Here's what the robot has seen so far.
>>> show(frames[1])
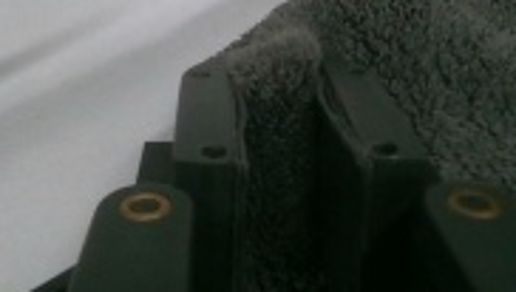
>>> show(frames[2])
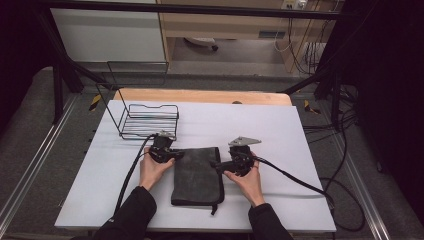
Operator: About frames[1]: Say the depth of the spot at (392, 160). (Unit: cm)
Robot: 7.2 centimetres
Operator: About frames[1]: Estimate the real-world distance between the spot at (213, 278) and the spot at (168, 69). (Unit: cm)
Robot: 5.1 centimetres
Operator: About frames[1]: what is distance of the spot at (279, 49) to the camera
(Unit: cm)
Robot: 9.1 centimetres
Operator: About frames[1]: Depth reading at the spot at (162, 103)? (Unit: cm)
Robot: 11.4 centimetres
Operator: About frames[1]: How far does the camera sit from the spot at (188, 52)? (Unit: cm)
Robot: 11.9 centimetres
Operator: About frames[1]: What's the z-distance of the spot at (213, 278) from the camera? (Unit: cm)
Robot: 7.7 centimetres
